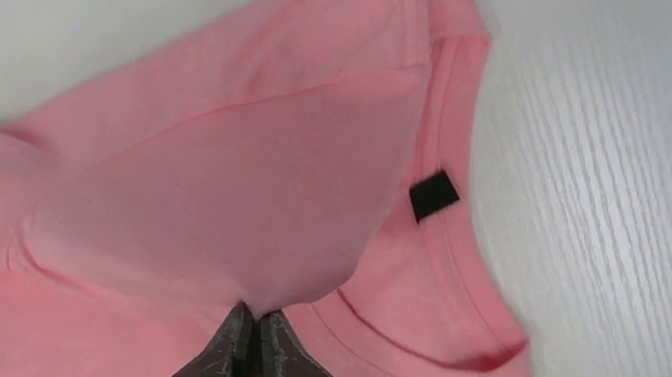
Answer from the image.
<question>Assuming the gripper stays put, which way should the small black label be moved to align with it? Select left or right.
[A] right
[B] left</question>
<answer>B</answer>
<question>Out of reach or not: with a 300 mm straight-line reach from the fingertips, is the collar out of reach?
[A] No
[B] Yes</question>
<answer>A</answer>
<question>Down or up in the picture: which way must the small black label go to end up at the collar?
[A] up
[B] down</question>
<answer>B</answer>
<question>Would the gripper's fingertips be short of the small black label after a 49 mm push forward?
[A] Yes
[B] No</question>
<answer>A</answer>
